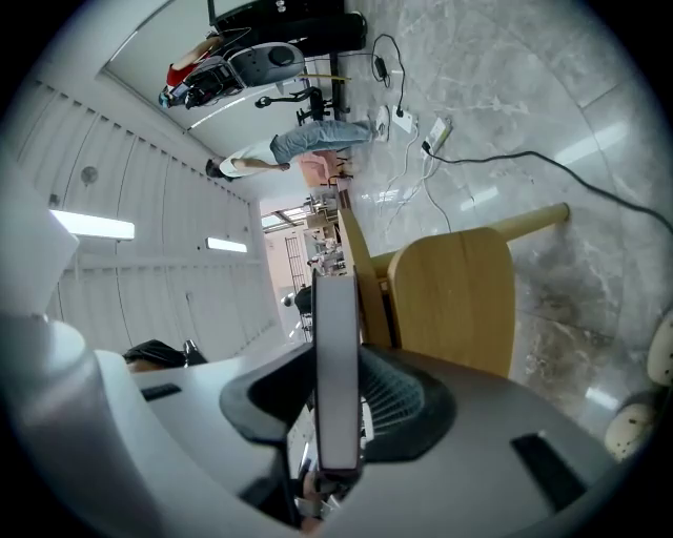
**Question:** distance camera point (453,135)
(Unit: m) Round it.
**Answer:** 0.4m

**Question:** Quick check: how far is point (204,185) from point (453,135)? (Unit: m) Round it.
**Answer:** 3.6m

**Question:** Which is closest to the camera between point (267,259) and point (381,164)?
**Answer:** Point (381,164)

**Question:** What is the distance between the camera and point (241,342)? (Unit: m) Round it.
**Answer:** 2.7m

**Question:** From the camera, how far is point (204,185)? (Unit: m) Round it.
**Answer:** 2.3m

